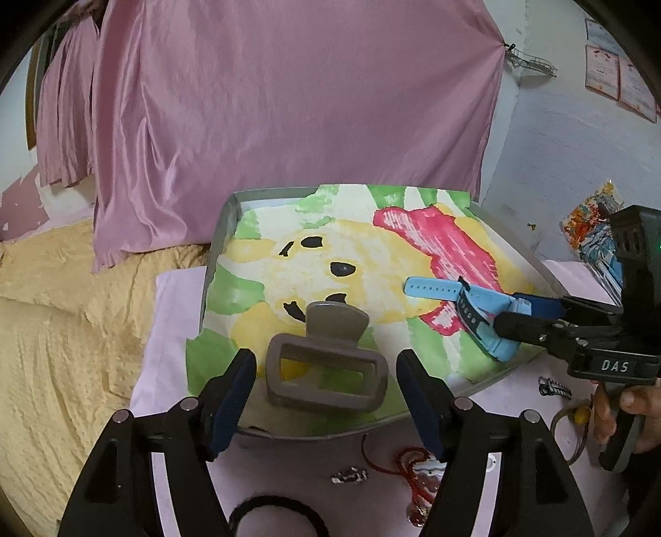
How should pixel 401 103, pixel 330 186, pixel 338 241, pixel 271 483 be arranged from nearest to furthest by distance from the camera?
pixel 271 483 → pixel 338 241 → pixel 330 186 → pixel 401 103

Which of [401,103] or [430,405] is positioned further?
[401,103]

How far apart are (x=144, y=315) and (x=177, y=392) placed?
0.43 metres

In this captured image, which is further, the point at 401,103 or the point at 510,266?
the point at 401,103

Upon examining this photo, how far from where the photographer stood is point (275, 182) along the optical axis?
0.80 m

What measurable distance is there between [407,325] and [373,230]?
133 mm

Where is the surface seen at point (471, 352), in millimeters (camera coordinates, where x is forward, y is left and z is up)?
(171, -113, -51)

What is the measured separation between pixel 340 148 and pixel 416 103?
1.185ft

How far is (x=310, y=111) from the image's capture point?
685mm

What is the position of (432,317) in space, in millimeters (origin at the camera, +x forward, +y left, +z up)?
(193, -86, -24)

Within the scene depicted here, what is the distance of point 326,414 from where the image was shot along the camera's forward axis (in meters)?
0.12

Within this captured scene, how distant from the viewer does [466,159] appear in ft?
3.00

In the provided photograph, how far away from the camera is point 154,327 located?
0.16 meters

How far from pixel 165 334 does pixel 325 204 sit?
0.21 m

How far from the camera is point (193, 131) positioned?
22.92 inches

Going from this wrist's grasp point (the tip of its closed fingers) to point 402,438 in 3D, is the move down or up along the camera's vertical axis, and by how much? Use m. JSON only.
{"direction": "down", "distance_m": 0.053}

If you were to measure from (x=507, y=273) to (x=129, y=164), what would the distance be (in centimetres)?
92.3

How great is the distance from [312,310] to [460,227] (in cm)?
27.8

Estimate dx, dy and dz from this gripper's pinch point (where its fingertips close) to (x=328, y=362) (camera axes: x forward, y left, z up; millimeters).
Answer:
(2, -1, -5)

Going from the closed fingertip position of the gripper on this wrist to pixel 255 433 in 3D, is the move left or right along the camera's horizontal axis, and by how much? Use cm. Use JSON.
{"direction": "left", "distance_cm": 2.9}

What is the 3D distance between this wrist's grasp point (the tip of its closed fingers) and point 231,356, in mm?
53

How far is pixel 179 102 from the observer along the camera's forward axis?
1.675ft

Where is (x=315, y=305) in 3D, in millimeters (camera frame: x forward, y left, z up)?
(127, 6, -9)

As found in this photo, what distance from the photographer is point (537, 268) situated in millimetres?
240

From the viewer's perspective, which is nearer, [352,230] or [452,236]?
[352,230]

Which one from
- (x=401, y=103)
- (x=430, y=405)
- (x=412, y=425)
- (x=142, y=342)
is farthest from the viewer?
(x=401, y=103)

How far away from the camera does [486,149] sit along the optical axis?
0.98 meters
